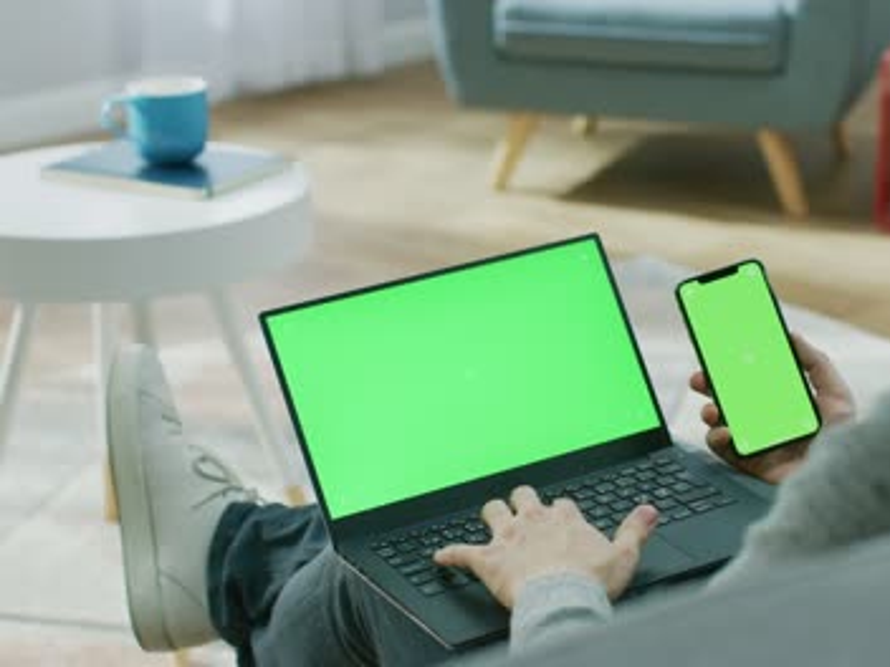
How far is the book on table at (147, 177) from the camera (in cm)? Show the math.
Edge pixels: (51, 163), (274, 174)
True size ≈ 26.1 cm
Size in pixels = √((274 - 51)² + (174 - 163)²) = 223 px
Focal length ≈ 1850 px
Depth = focal length × true size / size in pixels = 1850 × 26.1 / 223 = 216.5 cm
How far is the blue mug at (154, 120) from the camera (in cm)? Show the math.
Edge pixels: (100, 120), (209, 120)
True size ≈ 12.7 cm
Size in pixels = 209 - 100 = 109 px
Depth = focal length × true size / size in pixels = 1850 × 12.7 / 109 = 215.6 cm
